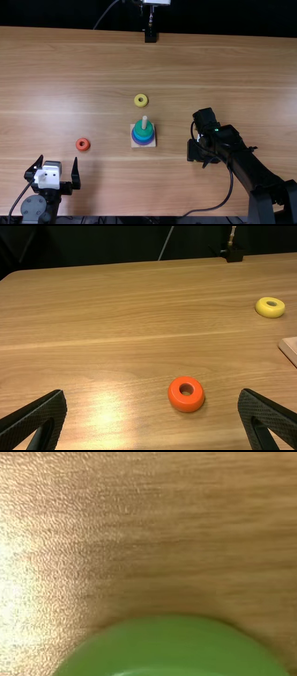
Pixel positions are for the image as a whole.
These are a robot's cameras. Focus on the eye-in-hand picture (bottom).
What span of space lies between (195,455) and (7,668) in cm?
5.7

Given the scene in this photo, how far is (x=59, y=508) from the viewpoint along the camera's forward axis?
3.32 inches

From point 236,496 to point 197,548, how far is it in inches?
0.46

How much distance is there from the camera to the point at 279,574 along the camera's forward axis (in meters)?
0.085

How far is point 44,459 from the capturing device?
8.2 cm

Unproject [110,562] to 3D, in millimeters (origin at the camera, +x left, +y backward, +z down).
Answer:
(7, -86, 0)

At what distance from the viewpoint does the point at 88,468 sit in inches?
3.23

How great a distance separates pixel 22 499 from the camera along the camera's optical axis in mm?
84

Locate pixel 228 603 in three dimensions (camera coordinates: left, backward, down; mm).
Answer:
(-16, -87, 8)

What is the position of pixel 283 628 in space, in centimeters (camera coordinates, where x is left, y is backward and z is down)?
(-2.7, -8.8, 1.3)

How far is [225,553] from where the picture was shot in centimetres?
8.4

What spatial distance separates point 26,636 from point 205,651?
0.038 meters

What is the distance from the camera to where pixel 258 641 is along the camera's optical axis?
0.089 meters

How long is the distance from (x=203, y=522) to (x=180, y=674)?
28mm

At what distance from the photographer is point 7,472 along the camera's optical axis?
83 mm

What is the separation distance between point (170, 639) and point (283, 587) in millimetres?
25

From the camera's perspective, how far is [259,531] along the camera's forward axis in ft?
0.272
